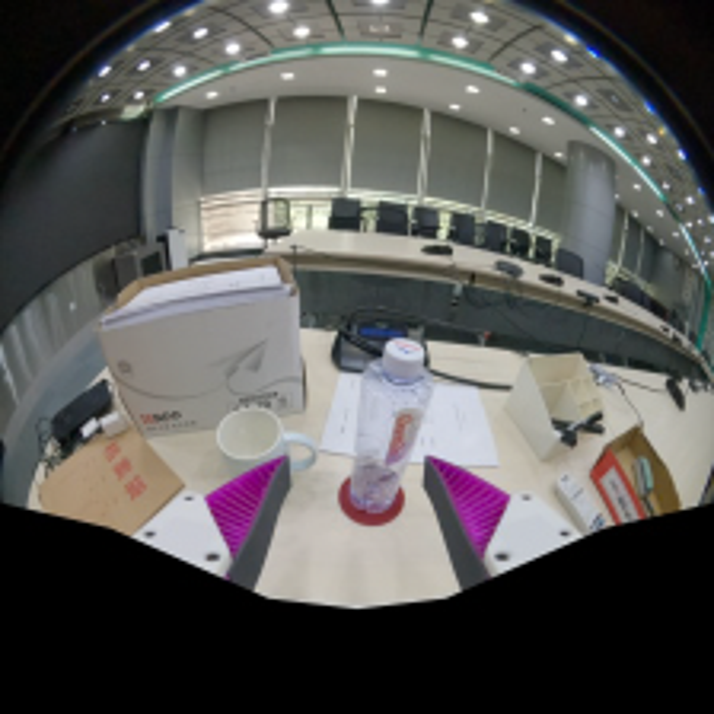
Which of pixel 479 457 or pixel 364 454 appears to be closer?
pixel 364 454

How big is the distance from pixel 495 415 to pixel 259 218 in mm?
4651

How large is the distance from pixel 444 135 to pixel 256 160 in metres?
3.407

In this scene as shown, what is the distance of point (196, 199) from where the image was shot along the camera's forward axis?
3583 millimetres

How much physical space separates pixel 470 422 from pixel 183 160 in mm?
4940

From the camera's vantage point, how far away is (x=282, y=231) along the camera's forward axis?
156.02 inches

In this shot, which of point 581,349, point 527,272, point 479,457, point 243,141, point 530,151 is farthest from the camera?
point 530,151

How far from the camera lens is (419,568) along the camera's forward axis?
10.06 inches

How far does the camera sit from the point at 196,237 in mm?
3946

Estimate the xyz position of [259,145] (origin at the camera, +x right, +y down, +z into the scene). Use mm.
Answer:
(-1685, -3586, 3470)

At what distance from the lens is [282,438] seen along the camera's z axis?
0.305 m

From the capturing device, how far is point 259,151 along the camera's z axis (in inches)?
139.35

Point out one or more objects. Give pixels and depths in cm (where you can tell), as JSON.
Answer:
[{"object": "long meeting table", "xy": [479, 294], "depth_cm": 187.0}, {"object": "flat brown carton", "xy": [106, 479]}, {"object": "large white cardboard box", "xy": [199, 333], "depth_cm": 31.9}, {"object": "red-and-orange packet", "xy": [635, 479]}]

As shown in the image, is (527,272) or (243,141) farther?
(243,141)

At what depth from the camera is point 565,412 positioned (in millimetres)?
429

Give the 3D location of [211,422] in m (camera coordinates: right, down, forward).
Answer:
(-0.241, 0.110, 0.403)

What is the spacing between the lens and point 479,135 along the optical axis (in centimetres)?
366.4

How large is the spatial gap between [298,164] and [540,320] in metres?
4.314
